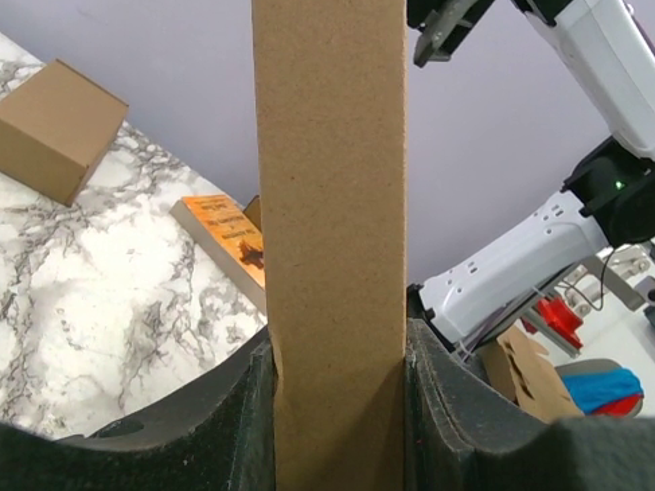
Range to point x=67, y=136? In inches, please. approximately 21.4 inches
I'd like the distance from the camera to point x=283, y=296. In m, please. approximately 0.111 meters
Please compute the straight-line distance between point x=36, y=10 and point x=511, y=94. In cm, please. approximately 65.8 centimeters
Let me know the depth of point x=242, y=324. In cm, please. approximately 59.6 centimeters
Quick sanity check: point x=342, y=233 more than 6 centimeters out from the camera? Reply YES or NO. YES
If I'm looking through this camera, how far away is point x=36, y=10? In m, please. approximately 0.736 meters
